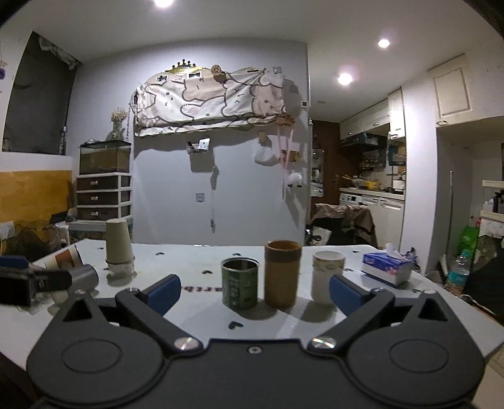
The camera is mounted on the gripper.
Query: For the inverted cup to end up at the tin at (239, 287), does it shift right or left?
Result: Right.
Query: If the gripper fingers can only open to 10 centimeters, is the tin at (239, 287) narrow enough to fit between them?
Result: Yes.
